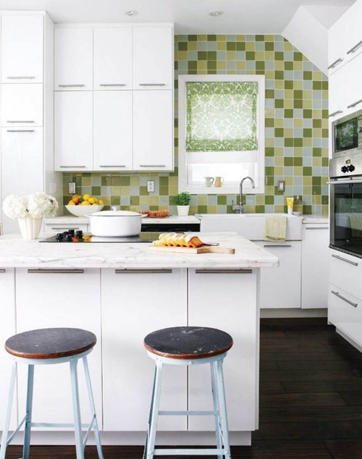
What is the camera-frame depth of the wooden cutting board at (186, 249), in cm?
208.8
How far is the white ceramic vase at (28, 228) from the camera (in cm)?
260.7
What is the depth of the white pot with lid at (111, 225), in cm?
263.7
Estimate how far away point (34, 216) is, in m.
2.525
